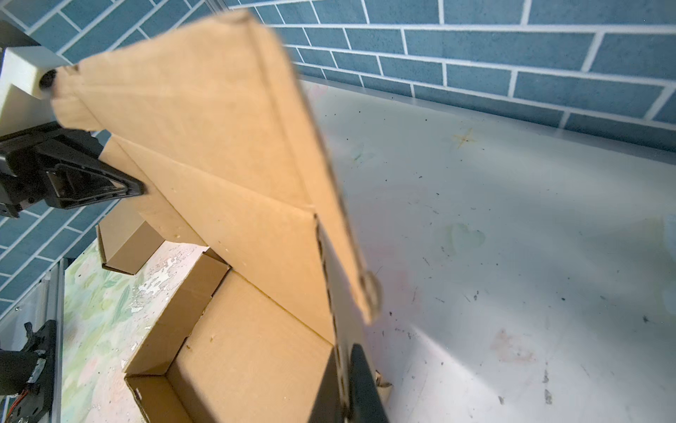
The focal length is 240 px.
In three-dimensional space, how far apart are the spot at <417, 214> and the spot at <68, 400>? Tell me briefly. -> About 611 millimeters, straight-line.
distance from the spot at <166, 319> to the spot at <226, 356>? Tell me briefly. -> It comes to 93 millimeters.
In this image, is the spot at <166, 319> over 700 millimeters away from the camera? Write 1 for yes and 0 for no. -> 0
